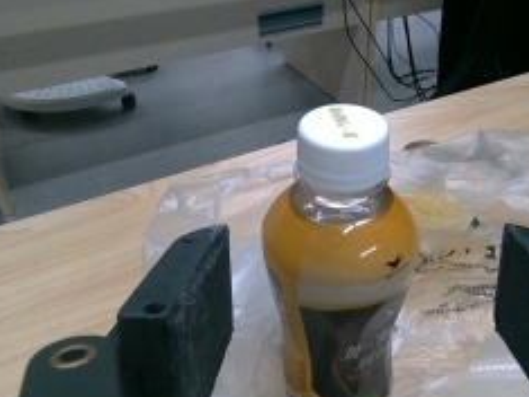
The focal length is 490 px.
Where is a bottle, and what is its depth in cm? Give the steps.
Position in the image: (341, 289)
Opposite edges: (270, 285), (417, 260)
Apparent size = √((417 - 270)² + (285 - 260)²) = 149 px
True size ≈ 5.2 cm
Distance = focal length · true size / apparent size = 490 · 5.2 / 149 = 17.1 cm
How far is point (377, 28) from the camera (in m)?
1.63
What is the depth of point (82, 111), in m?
1.76
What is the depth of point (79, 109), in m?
1.66
